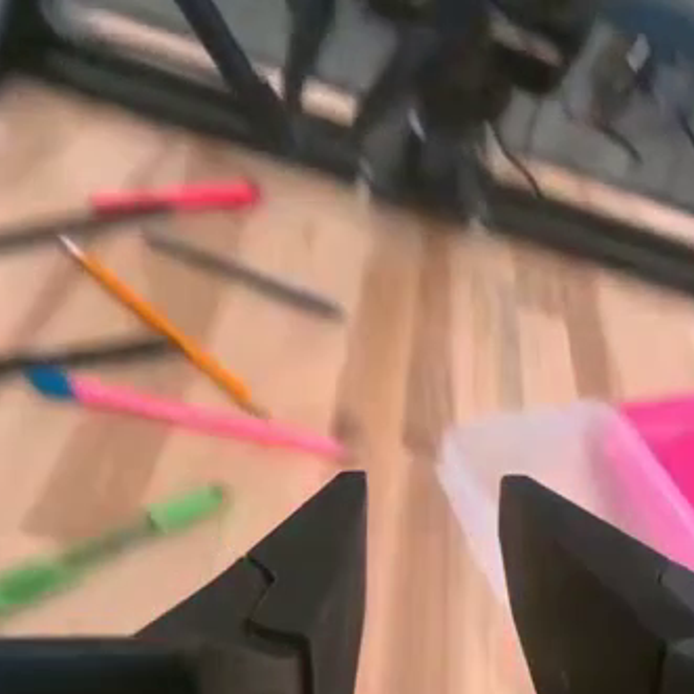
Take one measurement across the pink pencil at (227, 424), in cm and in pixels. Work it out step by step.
Physical span ≈ 17.8 cm
Opposite edges: (26, 376), (344, 453)
Apparent span = √((344 − 26)² + (453 − 376)²) = 327 px
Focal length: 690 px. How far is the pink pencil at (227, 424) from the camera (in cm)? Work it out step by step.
Depth = focal length × physical span ÷ apparent span = 690 × 17.8 ÷ 327 = 37.6 cm
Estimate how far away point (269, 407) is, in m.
0.41
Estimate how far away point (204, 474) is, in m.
0.36
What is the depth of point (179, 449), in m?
0.37
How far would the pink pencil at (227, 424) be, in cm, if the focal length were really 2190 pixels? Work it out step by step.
Depth = focal length × physical span ÷ apparent span = 2190 × 17.8 ÷ 327 = 119.2 cm
